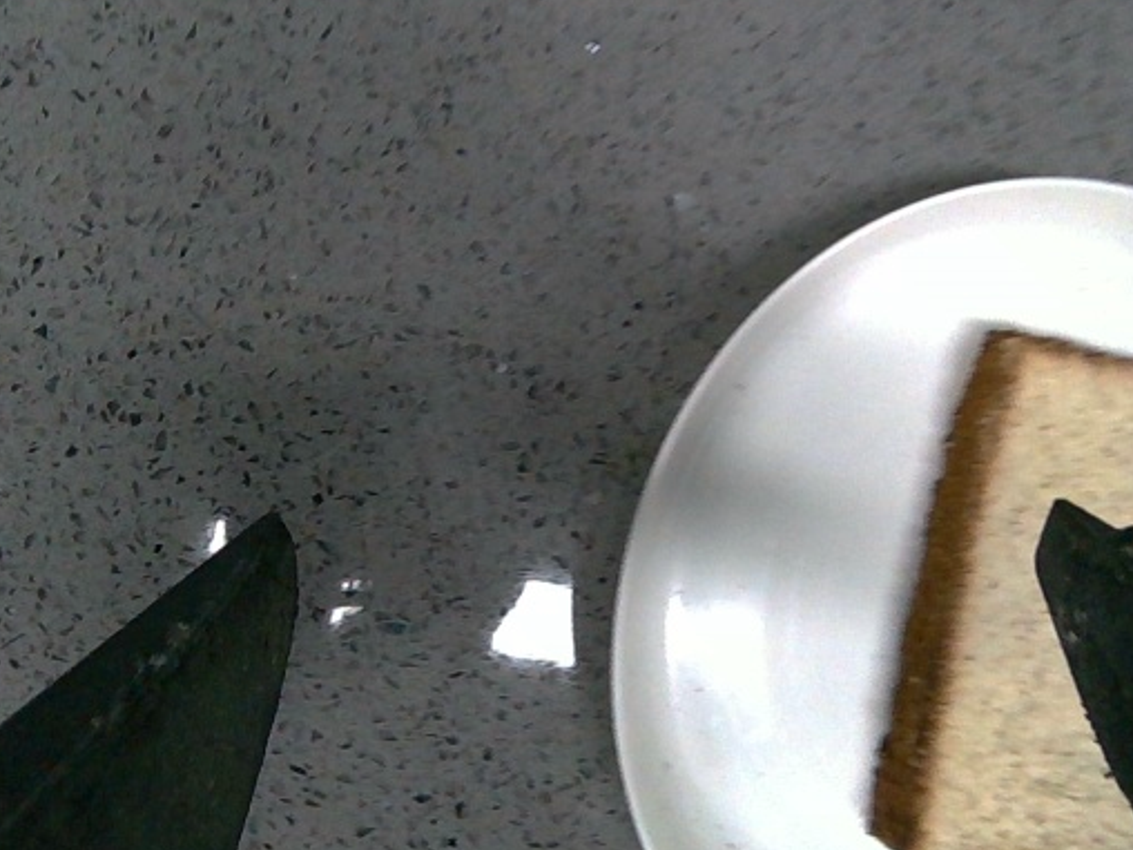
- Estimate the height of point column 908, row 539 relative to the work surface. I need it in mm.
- 0 millimeters
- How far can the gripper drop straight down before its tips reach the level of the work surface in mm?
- 75 millimeters
